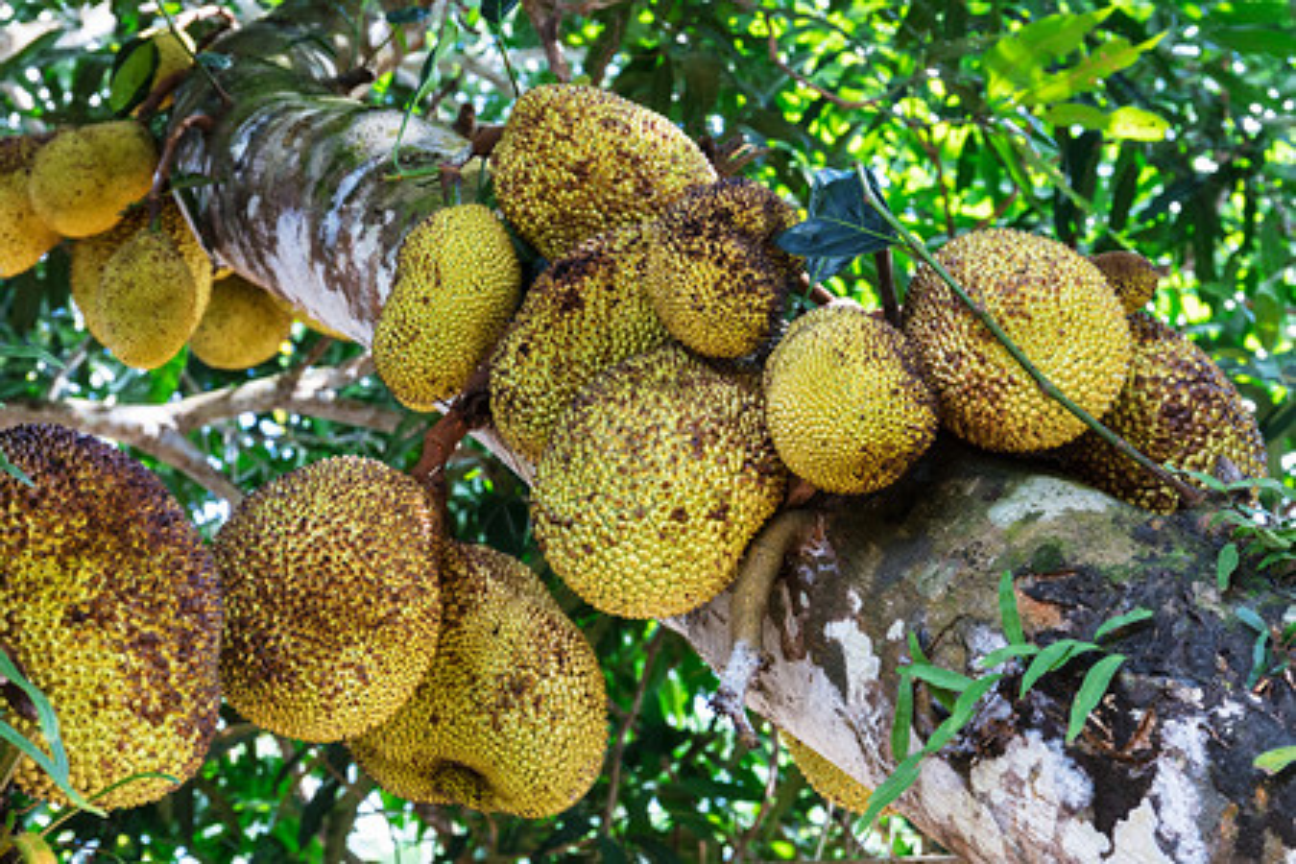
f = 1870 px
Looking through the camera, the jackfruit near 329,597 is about 199 cm away.
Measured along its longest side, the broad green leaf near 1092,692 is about 8 cm.
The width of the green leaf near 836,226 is 8 cm.
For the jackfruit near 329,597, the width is 24 cm.
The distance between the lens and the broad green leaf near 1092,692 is 153 cm.
